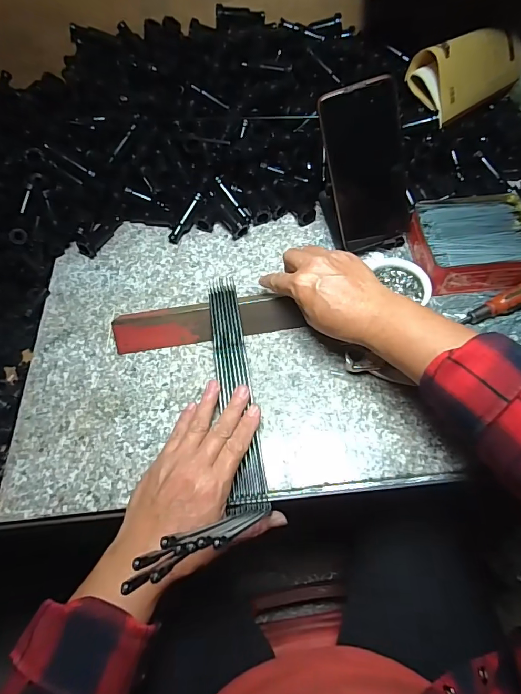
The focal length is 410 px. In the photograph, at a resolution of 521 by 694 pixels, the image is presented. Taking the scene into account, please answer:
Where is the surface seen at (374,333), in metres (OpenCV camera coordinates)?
(0.095, -0.012, 0.340)

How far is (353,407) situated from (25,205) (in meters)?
0.458

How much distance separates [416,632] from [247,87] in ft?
2.133

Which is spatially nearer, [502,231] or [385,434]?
[385,434]

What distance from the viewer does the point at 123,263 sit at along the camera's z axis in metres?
0.510

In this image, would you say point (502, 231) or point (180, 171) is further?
point (180, 171)

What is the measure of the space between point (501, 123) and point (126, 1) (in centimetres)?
53.8

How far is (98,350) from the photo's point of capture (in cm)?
45.2

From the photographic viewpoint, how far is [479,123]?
1.804ft

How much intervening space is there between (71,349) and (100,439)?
0.371 feet

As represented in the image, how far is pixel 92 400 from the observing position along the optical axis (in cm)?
42.5

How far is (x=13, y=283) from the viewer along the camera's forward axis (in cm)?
49.9

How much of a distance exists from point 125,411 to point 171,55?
48.0 cm

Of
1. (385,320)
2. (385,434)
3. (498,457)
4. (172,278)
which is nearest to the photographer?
(498,457)

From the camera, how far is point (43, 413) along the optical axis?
1.386 ft

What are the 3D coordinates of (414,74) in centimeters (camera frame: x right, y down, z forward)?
(19.7, -34.9, 49.7)

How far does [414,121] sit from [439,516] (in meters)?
0.481

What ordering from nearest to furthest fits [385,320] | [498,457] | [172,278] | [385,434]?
1. [498,457]
2. [385,320]
3. [385,434]
4. [172,278]

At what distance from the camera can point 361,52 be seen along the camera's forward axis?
1.749 ft

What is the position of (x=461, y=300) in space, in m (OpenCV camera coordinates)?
(0.220, -0.052, 0.442)

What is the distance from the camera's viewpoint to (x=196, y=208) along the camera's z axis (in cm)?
51.7

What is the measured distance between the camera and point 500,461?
282mm
